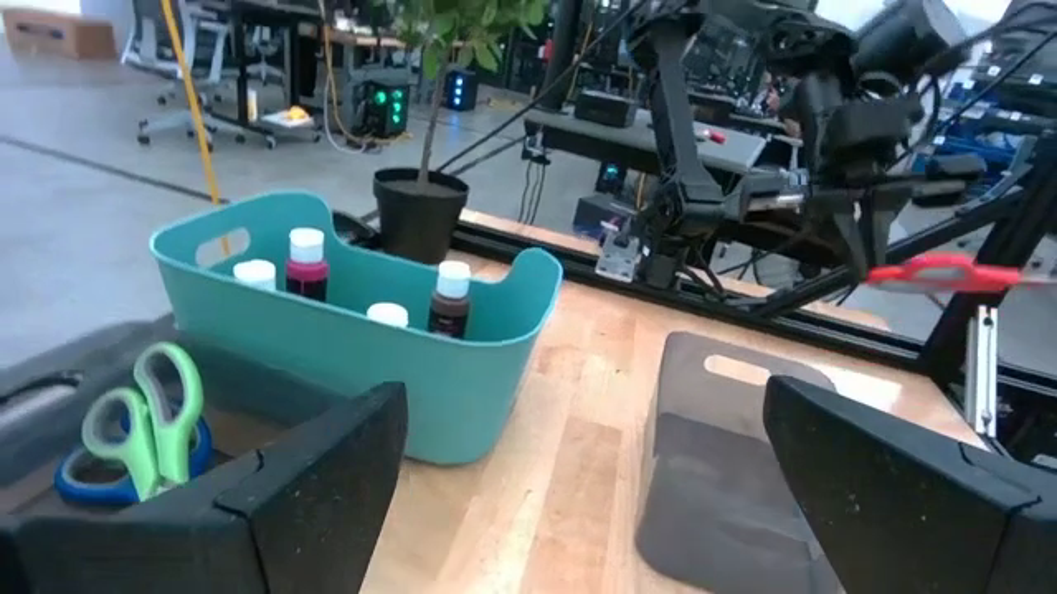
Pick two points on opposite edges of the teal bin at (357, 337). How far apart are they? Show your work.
True size: about 24.0 cm
Opposite edges: (161, 276), (525, 366)
Apparent size = sqrt((525 - 161)^2 + (366 - 276)^2) = 375 px
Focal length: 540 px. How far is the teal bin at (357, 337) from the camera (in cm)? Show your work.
Depth = focal length * true size / apparent size = 540 * 24.0 / 375 = 34.6 cm
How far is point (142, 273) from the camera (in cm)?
208.5
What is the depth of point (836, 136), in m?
0.426
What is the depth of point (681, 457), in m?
0.440
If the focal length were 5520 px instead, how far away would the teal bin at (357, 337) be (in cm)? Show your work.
Depth = focal length * true size / apparent size = 5520 * 24.0 / 375 = 353.3 cm
